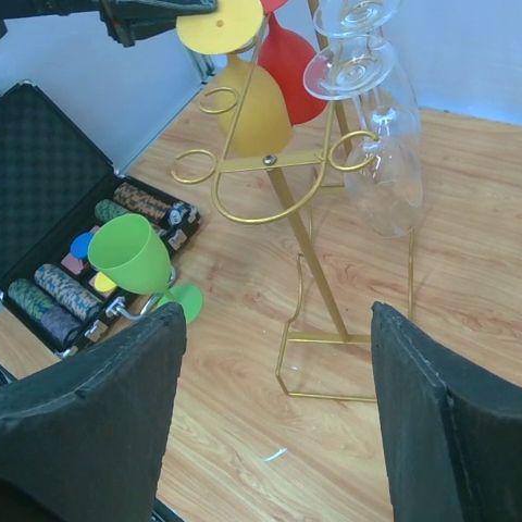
the gold rack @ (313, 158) horizontal offset from tool tip: right: 2.0 cm
